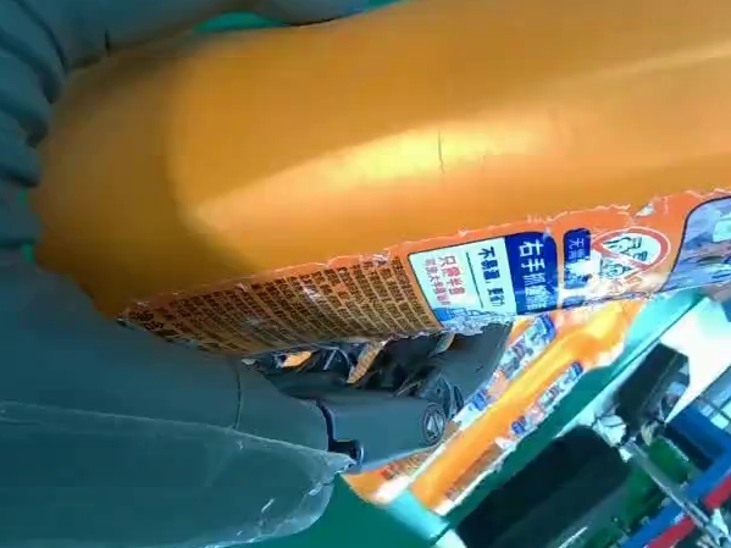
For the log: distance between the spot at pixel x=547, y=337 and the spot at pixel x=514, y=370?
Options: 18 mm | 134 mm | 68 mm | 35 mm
35 mm
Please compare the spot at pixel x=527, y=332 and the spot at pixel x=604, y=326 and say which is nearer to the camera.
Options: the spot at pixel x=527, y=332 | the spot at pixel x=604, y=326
the spot at pixel x=527, y=332
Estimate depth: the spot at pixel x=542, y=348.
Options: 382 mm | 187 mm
382 mm
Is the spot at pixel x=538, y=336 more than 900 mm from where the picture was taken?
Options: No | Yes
No
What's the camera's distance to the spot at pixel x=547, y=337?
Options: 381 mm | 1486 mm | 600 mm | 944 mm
381 mm
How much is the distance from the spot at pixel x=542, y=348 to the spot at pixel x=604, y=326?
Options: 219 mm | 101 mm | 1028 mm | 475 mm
101 mm
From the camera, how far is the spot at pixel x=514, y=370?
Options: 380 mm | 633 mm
380 mm
